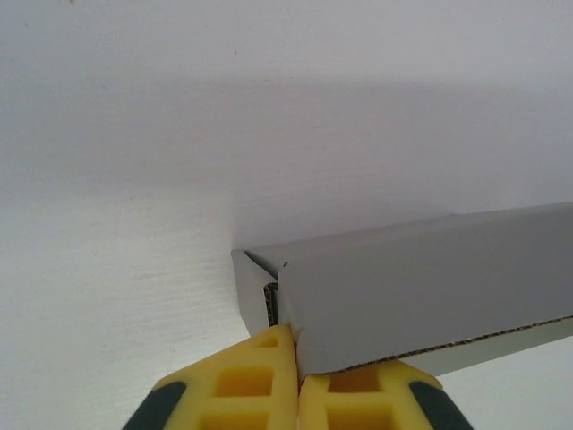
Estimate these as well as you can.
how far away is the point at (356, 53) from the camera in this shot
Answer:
21.2 cm
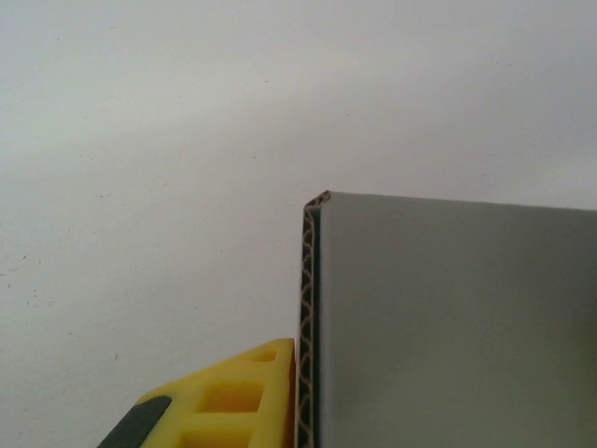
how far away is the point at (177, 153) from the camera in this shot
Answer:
18.6 cm
